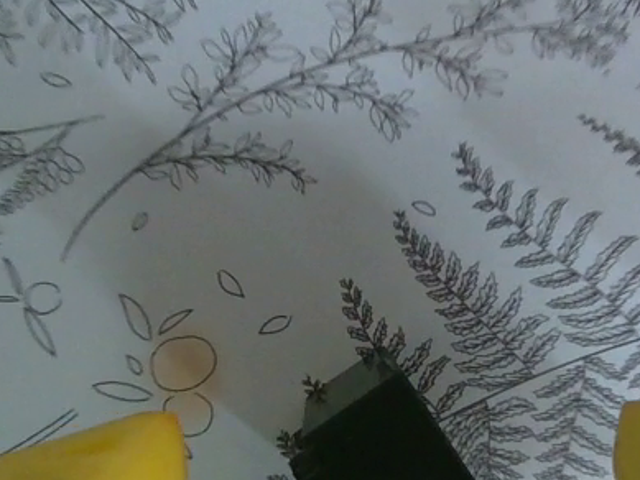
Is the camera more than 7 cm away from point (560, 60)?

yes

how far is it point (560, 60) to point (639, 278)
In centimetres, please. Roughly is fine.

5 cm

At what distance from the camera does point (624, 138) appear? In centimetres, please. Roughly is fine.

13 cm

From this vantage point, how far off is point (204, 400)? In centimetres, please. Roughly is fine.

13 cm

